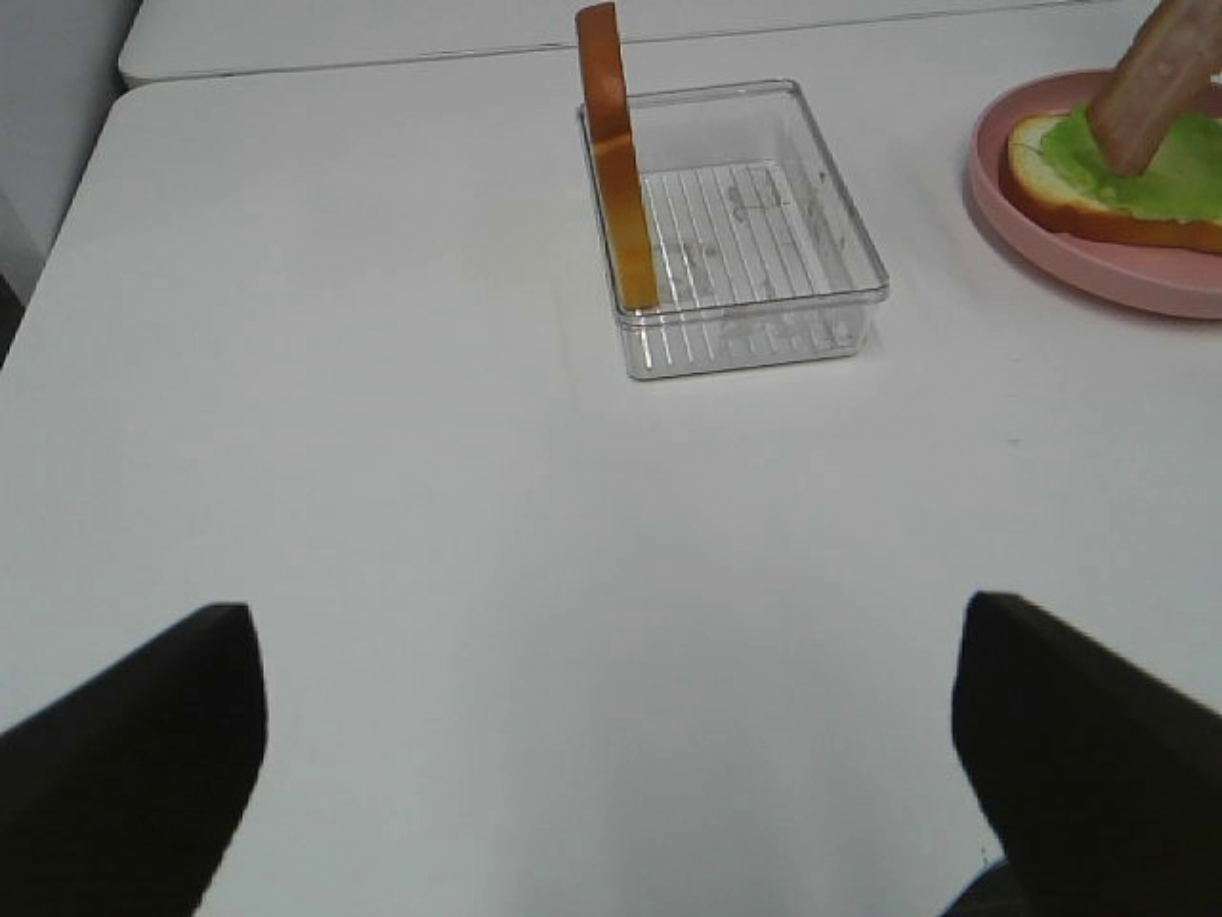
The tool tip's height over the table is 25 cm.
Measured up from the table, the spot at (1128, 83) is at 8 cm.
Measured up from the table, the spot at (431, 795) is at 0 cm.
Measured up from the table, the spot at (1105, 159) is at 4 cm.
